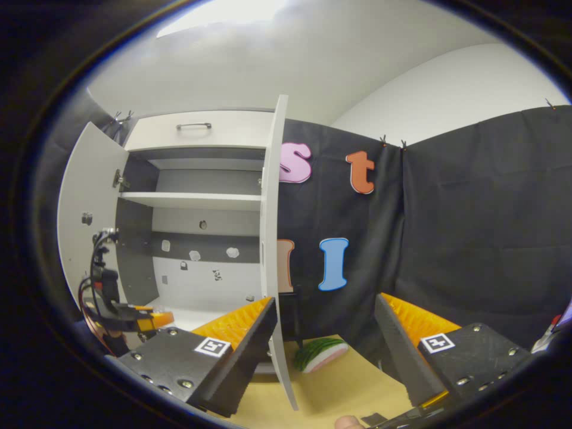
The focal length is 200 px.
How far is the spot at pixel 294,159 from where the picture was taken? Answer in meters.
roughly 0.872 m
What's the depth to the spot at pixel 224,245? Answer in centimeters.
roughly 71.5 cm
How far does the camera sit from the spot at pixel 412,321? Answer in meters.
roughly 0.082 m
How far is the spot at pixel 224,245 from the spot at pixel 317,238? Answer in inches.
roughly 16.8 in
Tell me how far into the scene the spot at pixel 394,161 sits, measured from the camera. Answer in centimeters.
roughly 104.3 cm
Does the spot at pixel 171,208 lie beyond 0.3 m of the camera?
yes
